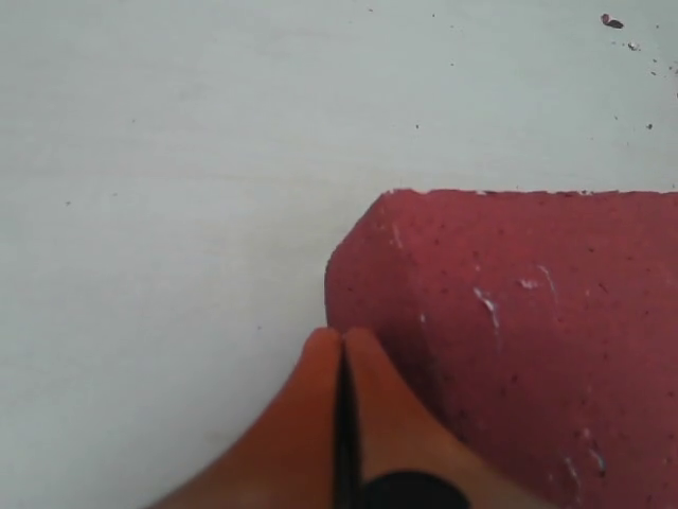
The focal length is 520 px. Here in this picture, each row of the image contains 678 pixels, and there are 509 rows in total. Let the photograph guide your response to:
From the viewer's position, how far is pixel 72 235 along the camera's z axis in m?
0.13

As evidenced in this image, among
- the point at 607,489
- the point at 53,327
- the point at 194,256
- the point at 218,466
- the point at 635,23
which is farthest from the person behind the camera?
the point at 635,23

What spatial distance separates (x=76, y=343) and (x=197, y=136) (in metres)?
0.07

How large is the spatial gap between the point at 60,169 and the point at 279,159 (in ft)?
0.20

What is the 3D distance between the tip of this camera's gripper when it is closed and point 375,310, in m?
0.02

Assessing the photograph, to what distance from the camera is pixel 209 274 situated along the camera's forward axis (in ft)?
0.47

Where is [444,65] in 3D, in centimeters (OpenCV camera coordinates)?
(4.5, -7.0, 22.1)

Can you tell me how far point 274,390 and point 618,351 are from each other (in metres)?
0.08

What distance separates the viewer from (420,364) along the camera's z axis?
10.6 centimetres

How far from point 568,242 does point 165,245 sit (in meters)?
0.10

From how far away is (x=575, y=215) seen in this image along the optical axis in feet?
0.44

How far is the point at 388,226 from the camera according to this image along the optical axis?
120 mm

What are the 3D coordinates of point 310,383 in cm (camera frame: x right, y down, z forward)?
(-0.5, 2.6, 9.0)

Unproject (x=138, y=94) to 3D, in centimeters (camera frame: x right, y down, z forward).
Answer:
(-6.0, -4.1, 15.9)

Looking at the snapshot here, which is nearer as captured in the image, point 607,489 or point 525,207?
point 607,489

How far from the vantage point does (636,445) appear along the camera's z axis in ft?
0.35

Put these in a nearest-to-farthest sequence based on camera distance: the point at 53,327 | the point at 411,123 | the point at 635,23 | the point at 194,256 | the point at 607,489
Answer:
1. the point at 607,489
2. the point at 53,327
3. the point at 194,256
4. the point at 411,123
5. the point at 635,23

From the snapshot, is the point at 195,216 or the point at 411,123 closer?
the point at 195,216

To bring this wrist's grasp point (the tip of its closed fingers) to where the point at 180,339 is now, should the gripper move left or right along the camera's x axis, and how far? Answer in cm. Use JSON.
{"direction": "left", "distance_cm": 4.1}

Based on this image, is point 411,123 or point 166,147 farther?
point 411,123

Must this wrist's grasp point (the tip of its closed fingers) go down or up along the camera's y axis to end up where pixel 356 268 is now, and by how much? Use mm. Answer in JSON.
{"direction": "up", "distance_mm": 22}

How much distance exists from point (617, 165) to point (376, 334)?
170mm

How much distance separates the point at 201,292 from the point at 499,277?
0.251 ft

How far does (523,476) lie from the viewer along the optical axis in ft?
0.32

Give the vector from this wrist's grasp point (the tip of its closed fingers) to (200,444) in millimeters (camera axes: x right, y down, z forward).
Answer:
(-34, 19, 5)

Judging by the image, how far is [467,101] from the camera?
0.711 feet

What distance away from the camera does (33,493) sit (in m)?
0.11
